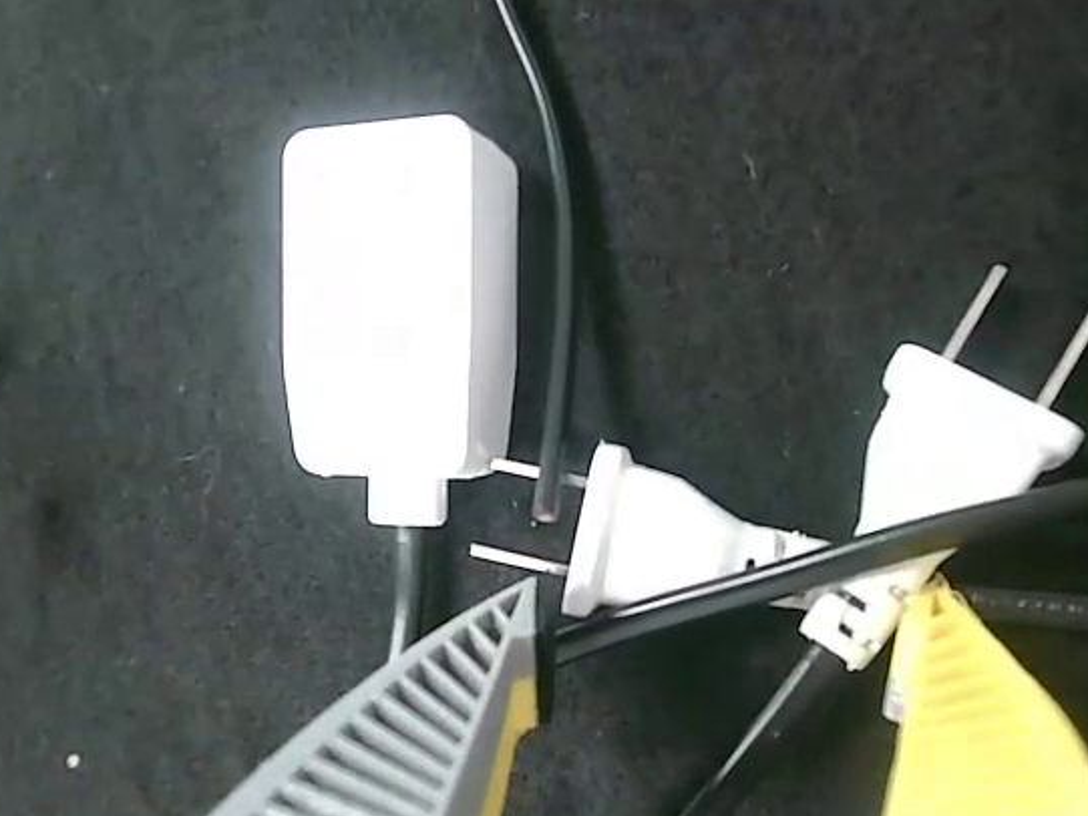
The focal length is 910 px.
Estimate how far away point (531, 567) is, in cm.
14.0
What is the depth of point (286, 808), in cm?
8.5
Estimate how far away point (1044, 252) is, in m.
0.122
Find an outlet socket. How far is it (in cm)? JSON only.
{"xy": [399, 298], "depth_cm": 12.7}
